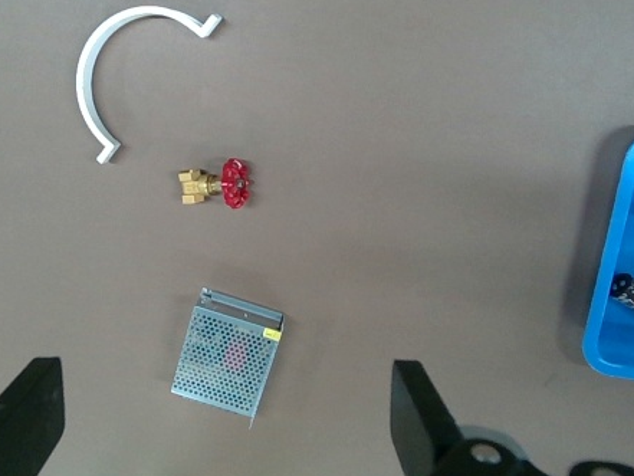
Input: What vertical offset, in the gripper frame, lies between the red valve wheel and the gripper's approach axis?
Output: up 2.5 centimetres
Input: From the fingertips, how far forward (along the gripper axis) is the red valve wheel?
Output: ~40.7 centimetres
